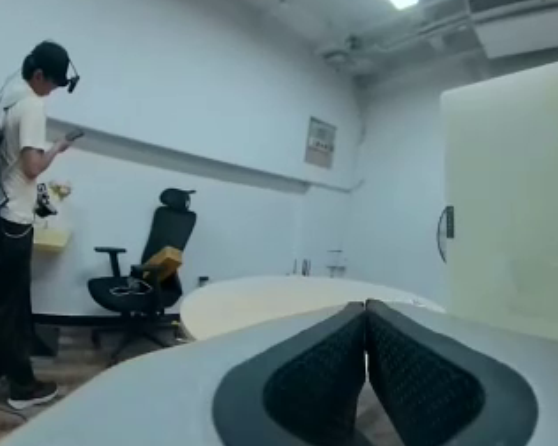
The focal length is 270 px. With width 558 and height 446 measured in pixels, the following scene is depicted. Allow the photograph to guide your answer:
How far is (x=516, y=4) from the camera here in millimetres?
1086

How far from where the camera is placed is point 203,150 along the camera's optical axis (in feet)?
7.60

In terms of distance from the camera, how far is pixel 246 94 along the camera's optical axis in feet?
8.00

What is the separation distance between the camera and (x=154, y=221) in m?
2.25

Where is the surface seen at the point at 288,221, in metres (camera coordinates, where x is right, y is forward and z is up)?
(0.105, 3.024, 0.017)

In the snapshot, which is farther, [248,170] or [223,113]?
[248,170]

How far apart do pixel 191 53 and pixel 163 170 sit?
3.403 feet

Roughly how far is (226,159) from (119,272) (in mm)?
1290

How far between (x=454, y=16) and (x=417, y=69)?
0.93 meters

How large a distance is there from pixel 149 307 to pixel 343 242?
2.38m

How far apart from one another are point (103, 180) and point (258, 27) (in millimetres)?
2049

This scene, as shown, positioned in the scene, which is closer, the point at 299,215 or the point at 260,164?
the point at 260,164

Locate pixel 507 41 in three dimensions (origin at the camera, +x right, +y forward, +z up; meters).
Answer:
(2.017, 1.474, 1.631)

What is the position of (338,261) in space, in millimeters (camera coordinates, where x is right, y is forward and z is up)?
(739, 3403, -512)

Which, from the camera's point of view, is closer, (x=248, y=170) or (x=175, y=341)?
(x=175, y=341)

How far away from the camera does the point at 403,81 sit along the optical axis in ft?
9.20

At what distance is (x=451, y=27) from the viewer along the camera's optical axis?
1804 mm

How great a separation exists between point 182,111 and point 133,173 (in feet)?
2.11

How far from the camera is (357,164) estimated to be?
3372 millimetres

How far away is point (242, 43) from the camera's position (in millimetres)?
2313

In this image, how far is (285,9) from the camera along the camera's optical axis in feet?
7.27
